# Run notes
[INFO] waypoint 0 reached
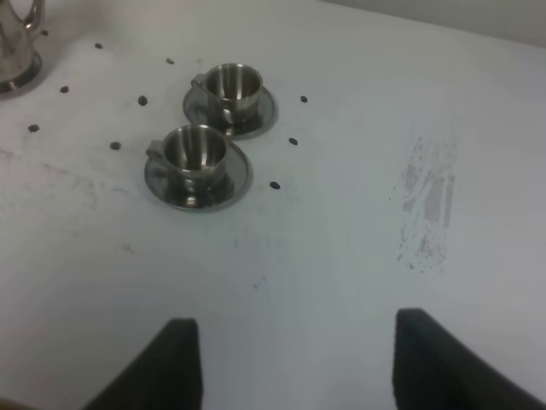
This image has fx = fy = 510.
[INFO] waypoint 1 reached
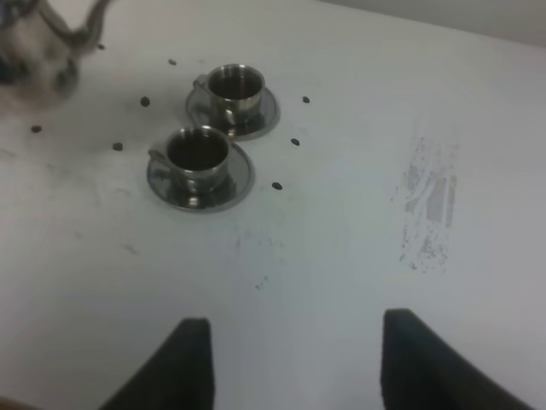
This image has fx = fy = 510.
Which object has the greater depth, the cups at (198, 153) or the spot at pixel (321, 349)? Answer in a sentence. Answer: The cups at (198, 153) sit farther back.
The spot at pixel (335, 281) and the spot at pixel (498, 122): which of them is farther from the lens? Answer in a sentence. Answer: The spot at pixel (498, 122) is deeper.
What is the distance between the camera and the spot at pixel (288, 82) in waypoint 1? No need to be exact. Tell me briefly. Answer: Roughly 59 cm from the viewpoint.
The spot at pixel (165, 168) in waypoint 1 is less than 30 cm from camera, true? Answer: no
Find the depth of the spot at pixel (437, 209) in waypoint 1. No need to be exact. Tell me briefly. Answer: 47 cm.
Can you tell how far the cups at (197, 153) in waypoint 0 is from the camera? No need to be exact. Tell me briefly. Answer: Around 47 cm.
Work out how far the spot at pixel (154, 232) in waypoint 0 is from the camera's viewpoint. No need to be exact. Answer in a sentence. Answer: That's 43 cm.
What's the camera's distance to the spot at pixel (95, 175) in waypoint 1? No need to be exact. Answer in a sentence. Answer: The depth is 47 cm.
